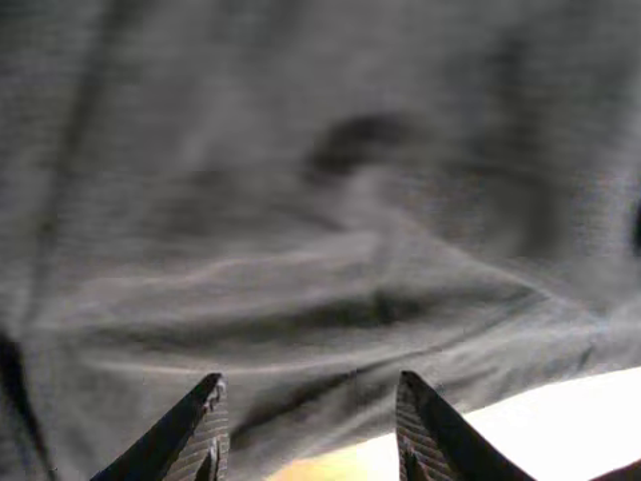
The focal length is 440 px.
- I want the one farther from the camera, the spot at pixel (231, 390) or the spot at pixel (66, 242).
= spot at pixel (231, 390)
- I want the one farther from the camera, the spot at pixel (305, 301) or the spot at pixel (377, 64).
= spot at pixel (305, 301)
- I want the one farther from the camera, the spot at pixel (184, 404) or the spot at pixel (23, 218).
= spot at pixel (23, 218)
- From the camera, how far is the spot at pixel (259, 218), in m? Digits only.
= 0.117
- Estimate, in the real 3D scene, the distance from the spot at pixel (305, 301) to the spot at pixel (66, 242). Measure in m. Digits only.
= 0.071
